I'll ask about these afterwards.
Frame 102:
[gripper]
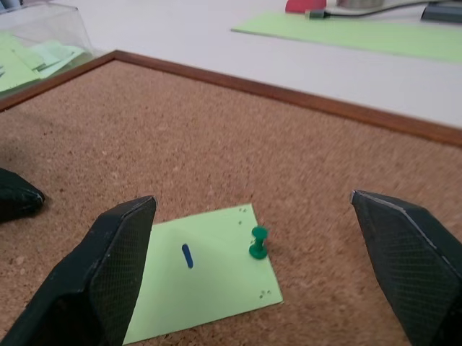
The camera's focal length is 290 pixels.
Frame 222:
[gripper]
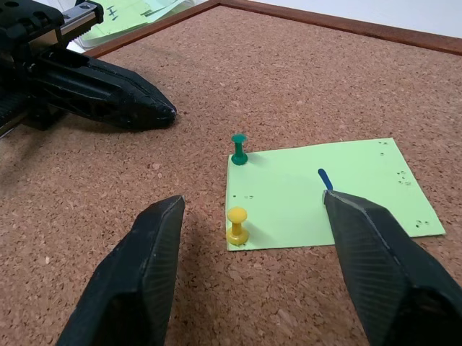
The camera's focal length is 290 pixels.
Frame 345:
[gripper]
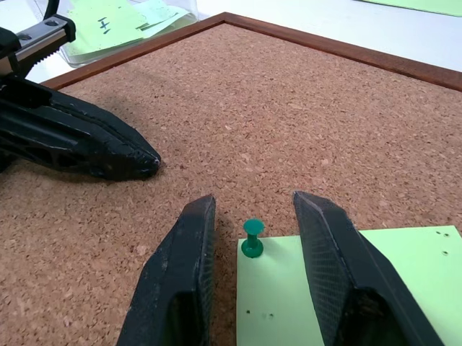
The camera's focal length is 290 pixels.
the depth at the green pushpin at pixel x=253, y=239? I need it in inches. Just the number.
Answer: 3.7
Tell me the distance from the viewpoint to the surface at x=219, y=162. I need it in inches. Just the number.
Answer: 5.2
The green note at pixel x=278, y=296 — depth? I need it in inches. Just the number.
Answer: 3.5
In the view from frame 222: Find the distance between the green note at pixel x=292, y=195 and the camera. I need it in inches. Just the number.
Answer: 4.5
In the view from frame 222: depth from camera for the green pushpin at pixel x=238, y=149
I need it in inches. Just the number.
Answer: 5.0
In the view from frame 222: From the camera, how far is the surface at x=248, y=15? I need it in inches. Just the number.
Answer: 10.5
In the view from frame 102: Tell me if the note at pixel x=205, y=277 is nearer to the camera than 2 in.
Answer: No
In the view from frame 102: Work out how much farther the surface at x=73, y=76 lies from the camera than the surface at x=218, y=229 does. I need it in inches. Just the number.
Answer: 5.6
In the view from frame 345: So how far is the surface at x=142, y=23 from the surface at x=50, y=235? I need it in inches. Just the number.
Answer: 10.3
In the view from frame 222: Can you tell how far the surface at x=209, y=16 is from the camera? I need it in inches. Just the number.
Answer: 11.0
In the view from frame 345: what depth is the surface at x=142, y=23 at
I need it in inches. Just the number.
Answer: 11.7
